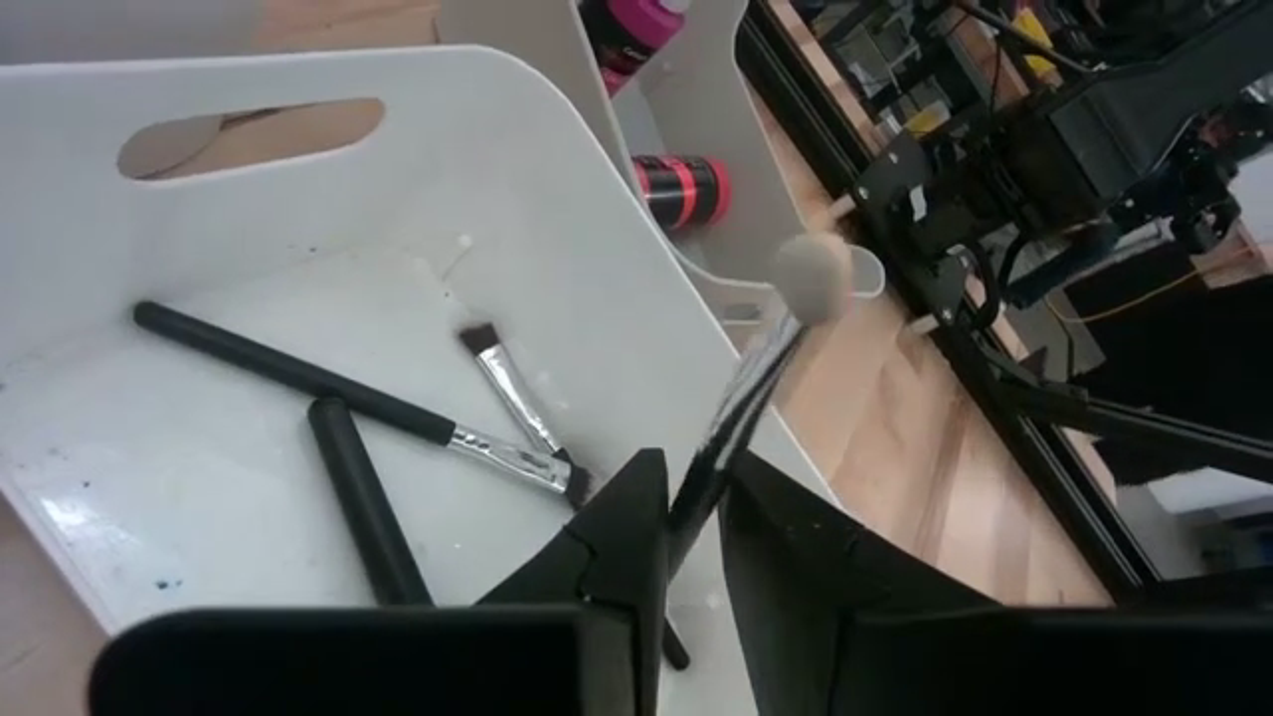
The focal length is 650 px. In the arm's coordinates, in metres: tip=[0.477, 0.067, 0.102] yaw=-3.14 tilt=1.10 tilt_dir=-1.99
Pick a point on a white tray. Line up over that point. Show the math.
White tray: pixel (261, 219)
Going straight down, the gripper lands at: (442, 599)
Error right in the image ~ -0.076 m
Error up in the image ~ 0.075 m
Image right, in the arm's axes = (cos(yaw), sin(yaw)) = (cos(-3.14), sin(-3.14)) = (-1.000, -0.002)
Image up, in the arm's axes = (-sin(yaw), cos(yaw)) = (0.002, -1.000)
Move = error right * image right + error up * image up = -0.076 * (-1.000, -0.002) + 0.075 * (0.002, -1.000) = (0.076, -0.075) m
Goal = tip + move = (0.477, 0.067) + (0.076, -0.075) = (0.553, -0.008) m
Length of the move = sqrt(0.076**2 + (-0.075)**2) = 0.107 m
Lined up before the move (within 0.02 m)? 0.107 >= 0.02, so no
